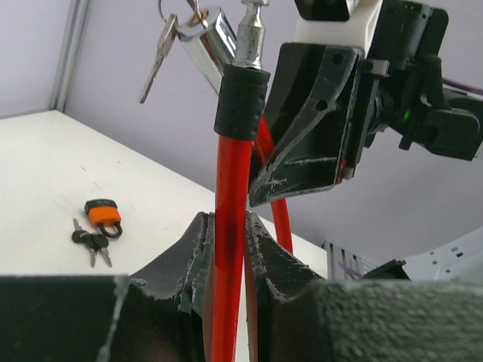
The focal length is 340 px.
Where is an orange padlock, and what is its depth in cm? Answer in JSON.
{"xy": [102, 210], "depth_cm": 50.2}
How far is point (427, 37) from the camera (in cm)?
28.5
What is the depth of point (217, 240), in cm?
13.0
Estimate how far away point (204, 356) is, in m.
0.081
